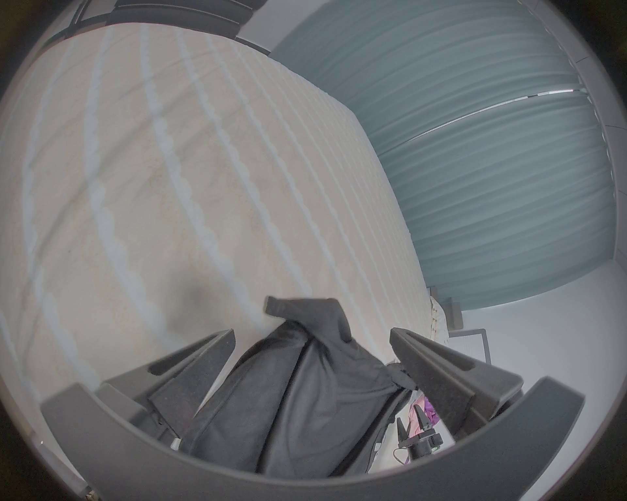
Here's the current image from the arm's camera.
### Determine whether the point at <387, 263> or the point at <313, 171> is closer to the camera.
The point at <313, 171>

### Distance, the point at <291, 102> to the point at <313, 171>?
21.3 cm

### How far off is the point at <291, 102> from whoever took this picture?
32.8 cm

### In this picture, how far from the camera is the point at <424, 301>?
91.4 cm

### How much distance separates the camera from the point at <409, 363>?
6.5 cm

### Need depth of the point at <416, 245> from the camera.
135.9 cm

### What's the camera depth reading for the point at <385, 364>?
34.7 cm

